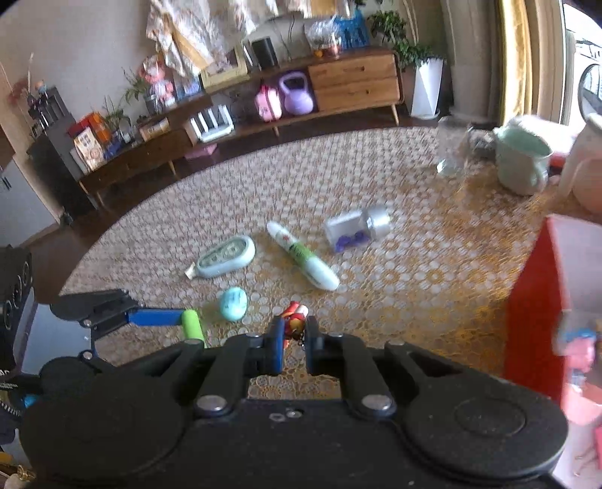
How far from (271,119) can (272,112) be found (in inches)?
2.56

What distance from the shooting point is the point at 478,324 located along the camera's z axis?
0.218 metres

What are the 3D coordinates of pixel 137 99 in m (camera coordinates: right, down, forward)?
(-1.169, -1.159, 1.585)

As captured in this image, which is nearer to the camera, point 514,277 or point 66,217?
point 514,277

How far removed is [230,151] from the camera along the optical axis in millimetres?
1767

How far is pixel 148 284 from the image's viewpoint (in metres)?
0.379

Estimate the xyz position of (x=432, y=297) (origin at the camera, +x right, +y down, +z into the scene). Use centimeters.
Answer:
(13.4, 3.9, 25.2)

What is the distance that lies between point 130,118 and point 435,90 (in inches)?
85.98

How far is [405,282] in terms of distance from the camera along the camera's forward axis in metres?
0.273

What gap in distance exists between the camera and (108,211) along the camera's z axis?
1.886 m

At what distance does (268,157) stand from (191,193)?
0.559 feet

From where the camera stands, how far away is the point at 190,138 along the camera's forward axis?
63.88 inches

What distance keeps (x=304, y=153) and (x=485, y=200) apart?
0.331 m

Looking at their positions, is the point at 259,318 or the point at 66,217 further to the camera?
the point at 66,217

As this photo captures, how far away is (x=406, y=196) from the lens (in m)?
0.357

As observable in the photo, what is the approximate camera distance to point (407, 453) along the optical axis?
0.040 metres

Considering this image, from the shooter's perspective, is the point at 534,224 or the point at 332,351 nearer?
the point at 332,351

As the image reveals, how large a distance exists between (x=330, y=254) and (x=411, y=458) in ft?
0.950

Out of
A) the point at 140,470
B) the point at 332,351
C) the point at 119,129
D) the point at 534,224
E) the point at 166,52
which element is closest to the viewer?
the point at 140,470

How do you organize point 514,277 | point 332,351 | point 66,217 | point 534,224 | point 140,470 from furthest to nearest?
1. point 66,217
2. point 534,224
3. point 514,277
4. point 332,351
5. point 140,470

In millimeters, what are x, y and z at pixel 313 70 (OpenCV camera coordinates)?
(92, -1017, 1289)

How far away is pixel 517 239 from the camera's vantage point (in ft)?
0.853

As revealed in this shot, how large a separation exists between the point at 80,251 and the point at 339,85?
2088mm
